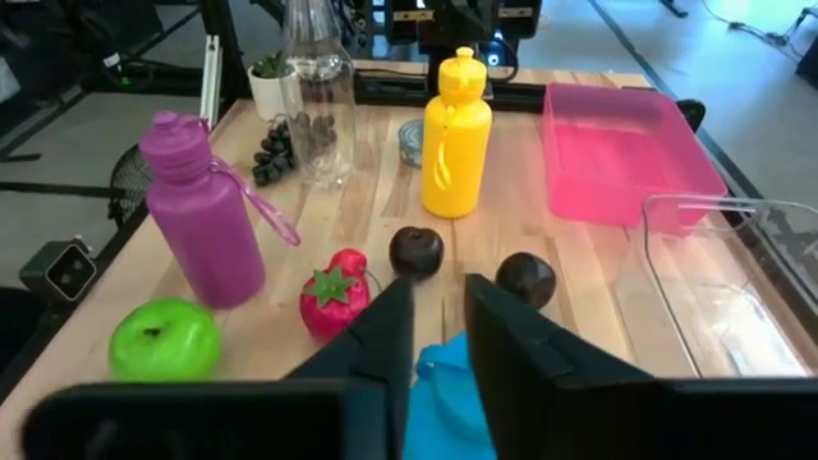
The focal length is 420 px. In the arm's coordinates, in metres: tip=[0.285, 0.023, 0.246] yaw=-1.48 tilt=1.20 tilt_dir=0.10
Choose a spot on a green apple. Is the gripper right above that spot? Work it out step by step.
Green apple: pixel (164, 337)
Going straight down, the gripper lands: below the image
Error right in the image ≈ -0.200 m
Error up in the image ≈ 0.109 m
Image right, in the arm's axes = (cos(yaw), sin(yaw)) = (cos(-1.48), sin(-1.48)) = (0.091, -0.996)
Image up, in the arm's axes = (-sin(yaw), cos(yaw)) = (0.996, 0.091)
Move = error right × image right + error up × image up = -0.200 × (0.091, -0.996) + 0.109 × (0.996, 0.091) = (0.090, 0.209) m
Target = tip + move = (0.285, 0.023) + (0.090, 0.209) = (0.375, 0.232) m
Distance to move = √(0.090² + 0.209²) = 0.228 m
Lined up (within 0.02 m)? 0.228 ≥ 0.02, so no
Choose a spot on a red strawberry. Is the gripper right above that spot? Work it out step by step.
Red strawberry: pixel (335, 297)
Going straight down, the gripper lands: below the image
Error right in the image ≈ -0.076 m
Error up in the image ≈ 0.155 m
Image right, in the arm's axes = (cos(yaw), sin(yaw)) = (cos(-1.48), sin(-1.48)) = (0.091, -0.996)
Image up, in the arm's axes = (-sin(yaw), cos(yaw)) = (0.996, 0.091)
Move = error right × image right + error up × image up = -0.076 × (0.091, -0.996) + 0.155 × (0.996, 0.091) = (0.147, 0.090) m
Target = tip + move = (0.285, 0.023) + (0.147, 0.090) = (0.432, 0.113) m
Distance to move = √(0.147² + 0.090²) = 0.172 m
Lined up (within 0.02 m)? 0.172 ≥ 0.02, so no
